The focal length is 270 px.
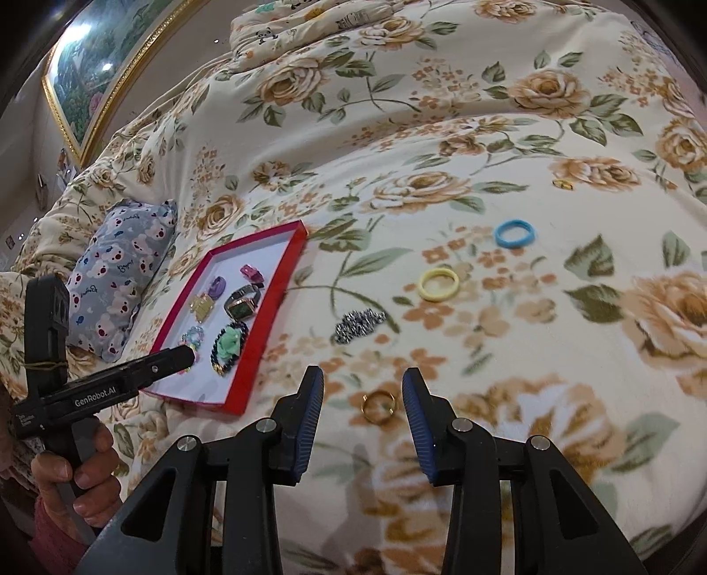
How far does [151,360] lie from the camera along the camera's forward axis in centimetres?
15.5

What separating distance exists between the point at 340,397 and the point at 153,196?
99.0 centimetres

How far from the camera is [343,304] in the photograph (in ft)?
0.893

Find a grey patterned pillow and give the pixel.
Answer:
(119, 274)

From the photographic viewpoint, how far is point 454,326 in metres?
0.199

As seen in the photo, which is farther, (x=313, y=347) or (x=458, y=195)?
(x=458, y=195)

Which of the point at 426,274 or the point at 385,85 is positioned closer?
the point at 426,274

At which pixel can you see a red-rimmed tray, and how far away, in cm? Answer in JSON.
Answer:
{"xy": [271, 309], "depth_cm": 29.8}

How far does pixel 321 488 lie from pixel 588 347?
0.199 metres

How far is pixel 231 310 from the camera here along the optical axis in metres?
0.313

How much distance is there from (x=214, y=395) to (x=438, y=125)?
23.70 inches

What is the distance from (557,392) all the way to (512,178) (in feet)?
0.959

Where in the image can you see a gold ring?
(379, 405)

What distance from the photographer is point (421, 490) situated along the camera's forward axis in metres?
0.123

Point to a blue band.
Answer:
(515, 233)

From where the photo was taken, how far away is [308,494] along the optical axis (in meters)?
0.143

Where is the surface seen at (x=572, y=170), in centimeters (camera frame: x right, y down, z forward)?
(29.9, -18.5, 25.8)

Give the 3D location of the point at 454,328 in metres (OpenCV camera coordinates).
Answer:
(0.072, 0.019, 0.198)

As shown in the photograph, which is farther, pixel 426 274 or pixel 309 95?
pixel 309 95

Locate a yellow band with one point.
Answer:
(439, 284)

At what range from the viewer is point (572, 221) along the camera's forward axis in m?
0.210

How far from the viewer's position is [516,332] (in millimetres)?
170
